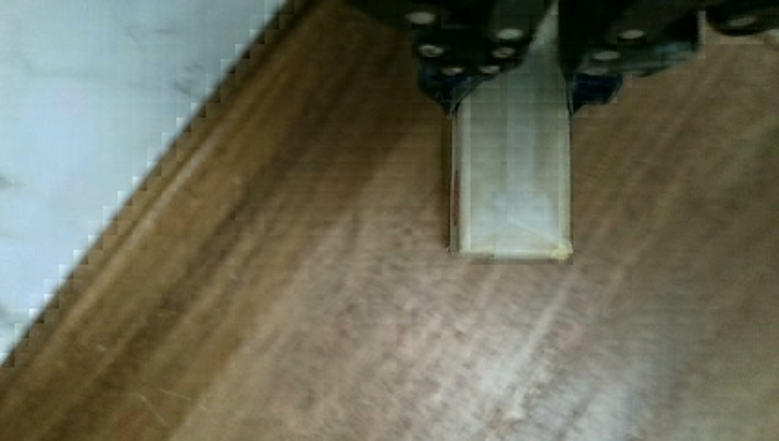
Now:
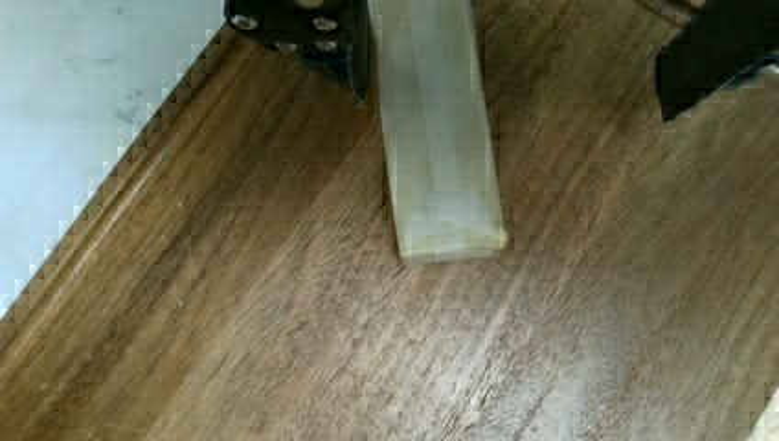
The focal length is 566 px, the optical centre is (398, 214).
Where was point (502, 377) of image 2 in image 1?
[549, 376]
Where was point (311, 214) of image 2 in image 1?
[364, 199]
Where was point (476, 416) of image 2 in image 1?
[521, 413]
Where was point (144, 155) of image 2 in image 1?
[203, 127]
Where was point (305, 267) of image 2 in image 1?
[356, 251]
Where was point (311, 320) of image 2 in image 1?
[359, 303]
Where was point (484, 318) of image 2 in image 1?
[533, 316]
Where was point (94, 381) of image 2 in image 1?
[149, 347]
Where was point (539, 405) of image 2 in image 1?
[585, 407]
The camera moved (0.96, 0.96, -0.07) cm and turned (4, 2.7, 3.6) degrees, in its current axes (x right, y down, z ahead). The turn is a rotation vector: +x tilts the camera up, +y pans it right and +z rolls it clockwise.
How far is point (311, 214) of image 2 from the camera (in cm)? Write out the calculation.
Match in image 1: (364, 199)
Lens distortion: small
Corrected for the turn = (364, 199) rotated by (-4, -2.7, -3.6) degrees = (337, 242)
Parallax in y = 242 - 214 = 28 px
Pixels from centre = 242 - 214 = 28 px
Depth = (focal length * move down - pixels from centre * move ahead) / parallax = (566 * 0.96 - 28 * (-0.07)) / 28 = (543.36 - (-1.96)) / 28 = 545.32 / 28 = 19.5 cm
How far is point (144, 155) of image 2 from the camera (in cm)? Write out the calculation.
Match in image 1: (203, 127)
Lens distortion: small
Corrected for the turn = (203, 127) rotated by (-4, -2.7, -3.6) degrees = (170, 179)
Parallax in x = 170 - 144 = 26 px
Pixels from centre = 170 - 398 = -228 px
Depth = (focal length * move right - pixels from centre * move ahead) / parallax = (566 * 0.96 - (-228) * (-0.07)) / 26 = (543.36 - 15.96) / 26 = 527.4 / 26 = 20.3 cm
